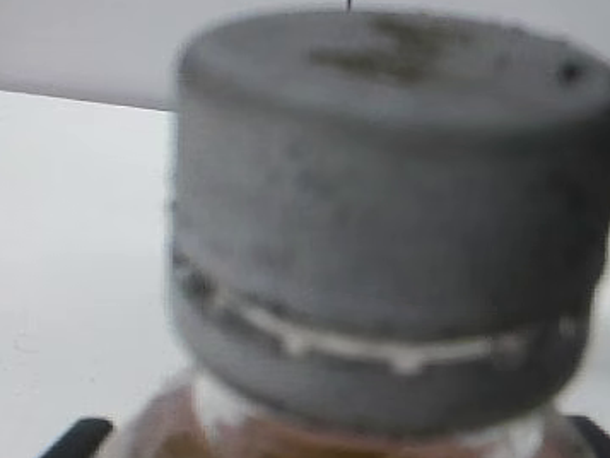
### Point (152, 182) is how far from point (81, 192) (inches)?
1.8 in

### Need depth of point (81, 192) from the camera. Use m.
0.538 m

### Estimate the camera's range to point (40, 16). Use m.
0.671 m

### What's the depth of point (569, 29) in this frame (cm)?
60.6 cm

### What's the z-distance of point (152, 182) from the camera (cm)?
55.4 cm

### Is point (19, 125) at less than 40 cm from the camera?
no

